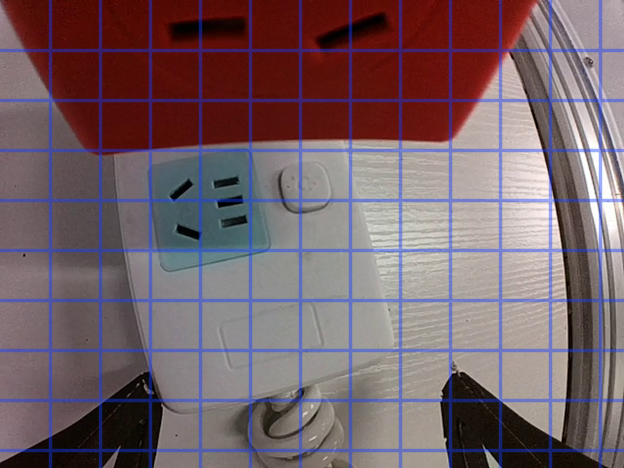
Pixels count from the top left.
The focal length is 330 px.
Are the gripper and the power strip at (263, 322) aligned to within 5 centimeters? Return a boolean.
True
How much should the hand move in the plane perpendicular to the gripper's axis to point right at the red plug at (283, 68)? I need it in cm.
To center the red plug at (283, 68) on the tool axis, the gripper moves 0.2 centimeters to the left and 8.9 centimeters up.
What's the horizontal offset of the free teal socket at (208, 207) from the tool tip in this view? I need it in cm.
The sideways correction needed to align the end effector with the free teal socket at (208, 207) is 2.8 centimeters to the left.
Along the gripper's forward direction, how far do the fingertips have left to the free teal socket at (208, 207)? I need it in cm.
The forward offset of the free teal socket at (208, 207) from the gripper's fingertips along the tool axis is 2.7 centimeters.
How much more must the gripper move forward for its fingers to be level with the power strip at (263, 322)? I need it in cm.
The axial distance from the jaws to the power strip at (263, 322) is 1.1 centimeters.
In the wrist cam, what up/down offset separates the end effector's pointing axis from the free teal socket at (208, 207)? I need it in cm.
Relative to where the jaws point in the wrist view, the free teal socket at (208, 207) is 5.3 centimeters up.
